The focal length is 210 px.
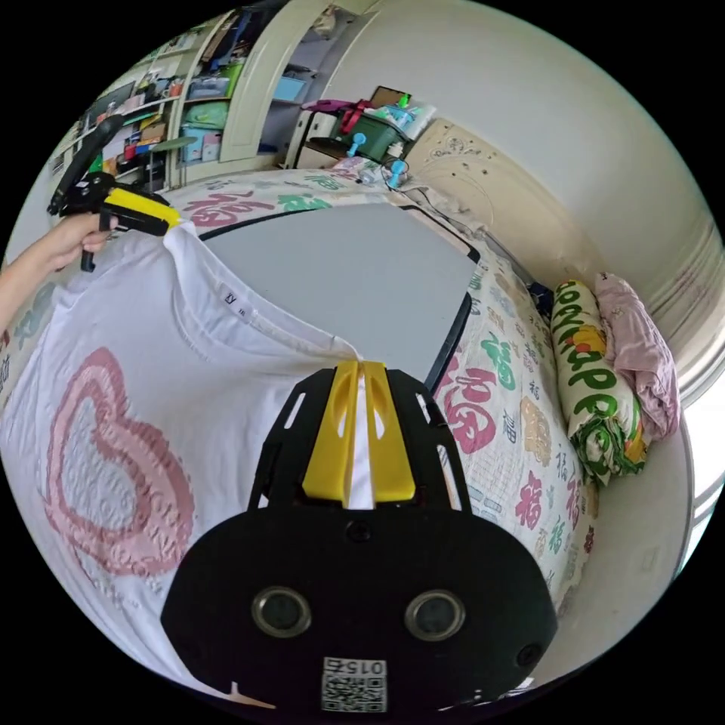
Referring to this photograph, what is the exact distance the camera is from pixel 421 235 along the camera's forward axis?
0.906m

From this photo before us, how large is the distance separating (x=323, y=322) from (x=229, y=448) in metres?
0.302

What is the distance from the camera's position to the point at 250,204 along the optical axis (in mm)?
622

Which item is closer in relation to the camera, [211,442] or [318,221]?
[211,442]

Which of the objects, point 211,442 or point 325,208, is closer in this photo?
point 211,442

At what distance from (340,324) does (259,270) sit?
0.816 ft

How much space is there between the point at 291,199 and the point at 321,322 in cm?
75.1

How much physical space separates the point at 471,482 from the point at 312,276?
0.683 meters

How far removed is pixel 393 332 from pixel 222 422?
401 mm

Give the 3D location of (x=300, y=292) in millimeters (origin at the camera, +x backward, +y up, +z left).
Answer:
(-460, 180, 141)

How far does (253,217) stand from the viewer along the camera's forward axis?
577 millimetres

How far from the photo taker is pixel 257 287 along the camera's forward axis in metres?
0.424

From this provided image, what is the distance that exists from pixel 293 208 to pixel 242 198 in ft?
0.784

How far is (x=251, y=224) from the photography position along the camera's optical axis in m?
0.543

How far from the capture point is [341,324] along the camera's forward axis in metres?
0.457

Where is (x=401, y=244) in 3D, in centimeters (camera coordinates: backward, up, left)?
(-76.4, 51.0, -16.0)

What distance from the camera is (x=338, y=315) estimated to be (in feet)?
1.526

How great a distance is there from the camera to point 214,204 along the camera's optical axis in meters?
0.559

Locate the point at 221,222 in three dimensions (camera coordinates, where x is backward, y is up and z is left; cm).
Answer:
(-51.7, 49.6, 47.1)

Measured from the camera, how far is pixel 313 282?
0.491 m
